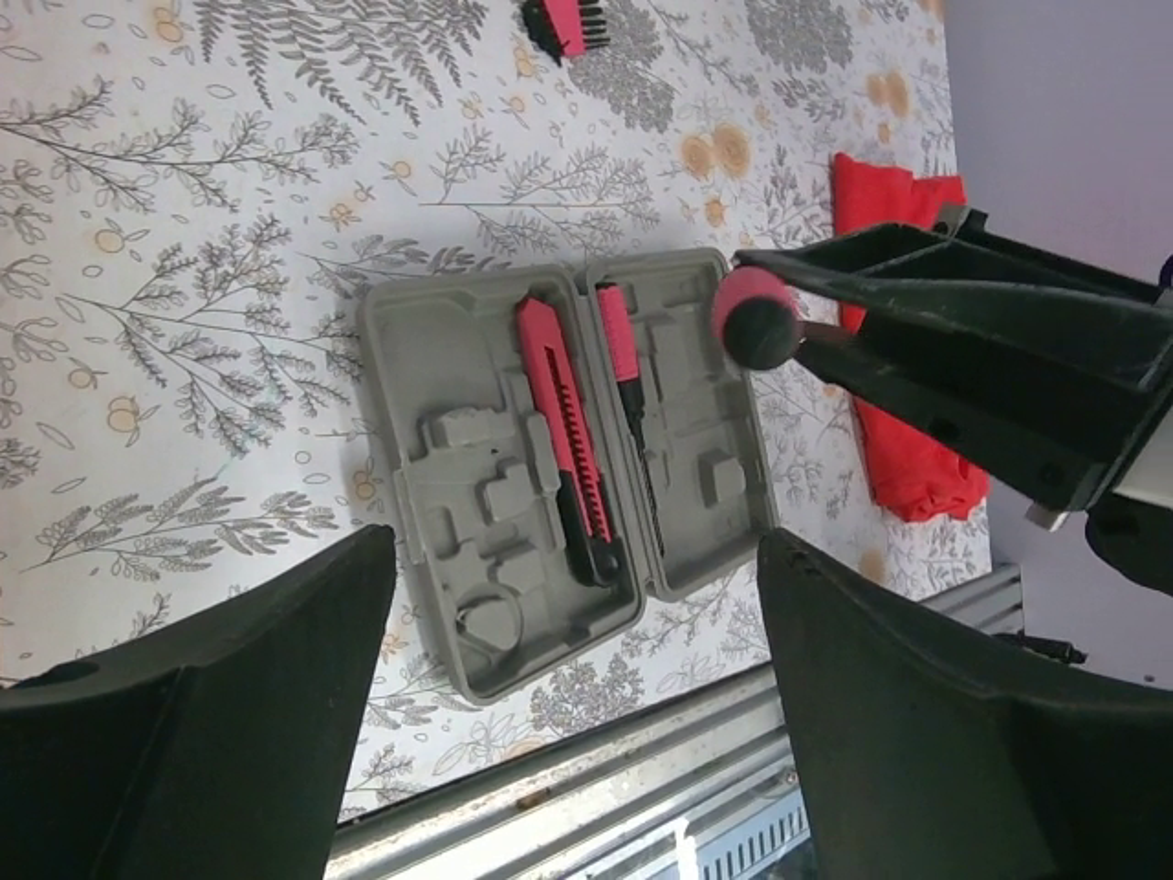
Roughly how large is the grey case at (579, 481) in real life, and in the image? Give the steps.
Physical span ≈ 20.1 cm
Opposite edges: (535, 268), (612, 636)
Span in pixels = √((612 - 535)² + (636 - 268)²) = 376 px
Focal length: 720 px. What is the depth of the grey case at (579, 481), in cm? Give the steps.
Distance from the camera = focal length · physical span / span in pixels = 720 · 20.1 / 376 = 38.5 cm
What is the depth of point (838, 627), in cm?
10.1
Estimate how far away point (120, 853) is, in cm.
6.5
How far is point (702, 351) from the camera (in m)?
0.464
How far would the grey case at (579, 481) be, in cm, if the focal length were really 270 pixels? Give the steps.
Distance from the camera = focal length · physical span / span in pixels = 270 · 20.1 / 376 = 14.4 cm
